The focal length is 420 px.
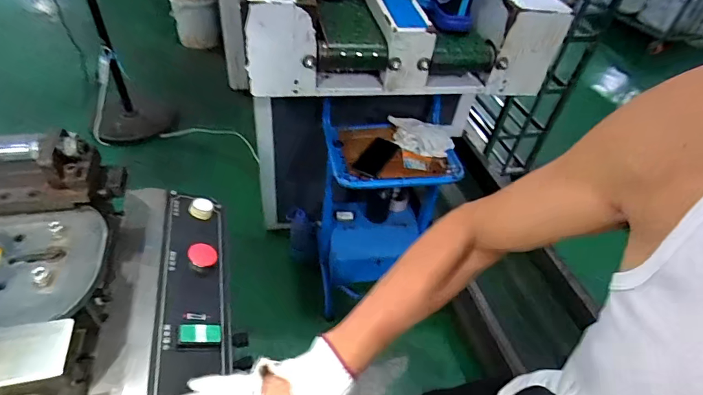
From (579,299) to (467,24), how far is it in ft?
2.994

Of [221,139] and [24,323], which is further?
[221,139]

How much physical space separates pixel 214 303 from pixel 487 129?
1.598m

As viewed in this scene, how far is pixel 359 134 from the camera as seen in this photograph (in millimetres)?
1225

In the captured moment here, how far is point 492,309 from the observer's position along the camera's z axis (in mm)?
1242

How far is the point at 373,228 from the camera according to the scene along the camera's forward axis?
4.853 ft

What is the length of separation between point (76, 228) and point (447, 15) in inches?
33.74

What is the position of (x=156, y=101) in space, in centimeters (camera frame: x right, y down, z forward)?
(-94.6, -46.6, 201.7)

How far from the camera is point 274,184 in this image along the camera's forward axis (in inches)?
58.42

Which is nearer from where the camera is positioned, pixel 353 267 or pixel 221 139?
pixel 353 267

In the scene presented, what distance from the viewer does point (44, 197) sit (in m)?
0.493

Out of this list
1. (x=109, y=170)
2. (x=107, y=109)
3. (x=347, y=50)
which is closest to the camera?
(x=109, y=170)

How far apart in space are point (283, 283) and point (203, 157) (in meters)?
1.033

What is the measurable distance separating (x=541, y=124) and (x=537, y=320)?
3.276ft

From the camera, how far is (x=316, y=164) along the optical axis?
57.40 inches

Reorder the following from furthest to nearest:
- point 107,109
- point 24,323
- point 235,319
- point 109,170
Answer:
point 107,109, point 235,319, point 109,170, point 24,323

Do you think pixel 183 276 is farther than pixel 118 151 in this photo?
No

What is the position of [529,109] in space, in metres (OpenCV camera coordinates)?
(0.793, -0.393, 1.851)

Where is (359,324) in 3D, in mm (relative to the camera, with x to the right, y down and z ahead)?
(9, 140, 460)

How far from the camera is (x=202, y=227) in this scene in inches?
26.37

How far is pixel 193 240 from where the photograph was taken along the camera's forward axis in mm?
640

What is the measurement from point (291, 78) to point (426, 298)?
2.042 feet

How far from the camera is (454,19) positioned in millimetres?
966
